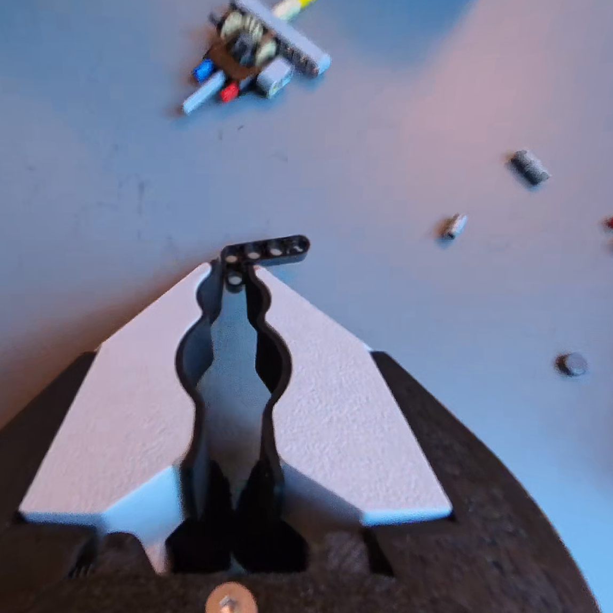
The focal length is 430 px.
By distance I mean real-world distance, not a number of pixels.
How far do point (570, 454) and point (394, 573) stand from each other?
0.415ft

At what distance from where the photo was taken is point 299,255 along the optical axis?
153mm

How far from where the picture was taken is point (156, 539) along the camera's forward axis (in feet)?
0.229

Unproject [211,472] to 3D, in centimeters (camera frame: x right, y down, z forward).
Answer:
(-3.3, 5.5, 13.8)

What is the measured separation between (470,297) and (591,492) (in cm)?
7.3

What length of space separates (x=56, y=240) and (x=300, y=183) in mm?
101

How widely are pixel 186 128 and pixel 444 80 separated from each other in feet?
0.387

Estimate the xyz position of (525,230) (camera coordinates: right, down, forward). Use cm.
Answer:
(8.3, -3.0, 18.8)

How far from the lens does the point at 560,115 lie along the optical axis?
0.687 ft

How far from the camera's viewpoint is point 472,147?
198mm

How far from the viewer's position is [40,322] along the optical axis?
0.145 m

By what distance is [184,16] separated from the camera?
0.201 meters

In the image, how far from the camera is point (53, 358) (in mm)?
141

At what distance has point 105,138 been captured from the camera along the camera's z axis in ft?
0.569

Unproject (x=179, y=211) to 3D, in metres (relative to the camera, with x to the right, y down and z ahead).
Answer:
(-0.053, -0.038, 0.168)

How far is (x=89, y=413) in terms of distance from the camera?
74mm
